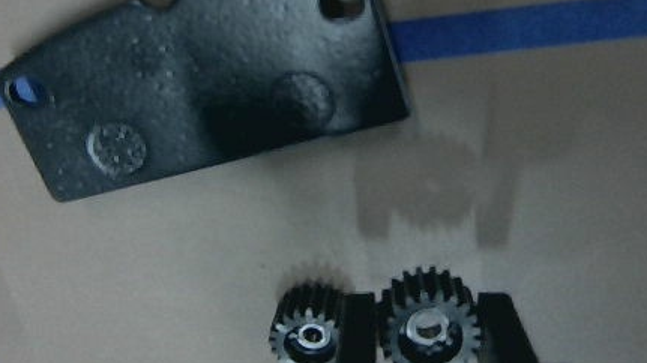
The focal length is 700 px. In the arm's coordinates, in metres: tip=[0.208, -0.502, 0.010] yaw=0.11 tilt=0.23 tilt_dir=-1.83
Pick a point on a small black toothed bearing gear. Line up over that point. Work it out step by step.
Small black toothed bearing gear: at (430, 332)
Where the gripper would land: (425, 336)
Gap right in the picture ~ 0.001 m
Gap up in the picture ~ 0.005 m
Picture right, in the arm's axes = (cos(yaw), sin(yaw)) = (cos(0.11), sin(0.11)) = (0.994, 0.110)
Picture up, in the arm's axes = (-sin(yaw), cos(yaw)) = (-0.110, 0.994)
Move = gap right * picture right + gap up * picture up = 0.001 * (0.994, 0.110) + 0.005 * (-0.110, 0.994) = (0.000, 0.005) m
Goal = tip + move = (0.208, -0.502) + (0.000, 0.005) = (0.208, -0.497) m
Distance to move = sqrt(0.000**2 + 0.005**2) = 0.005 m
Lined up already (within 0.02 m)? 0.005 < 0.02, so yes
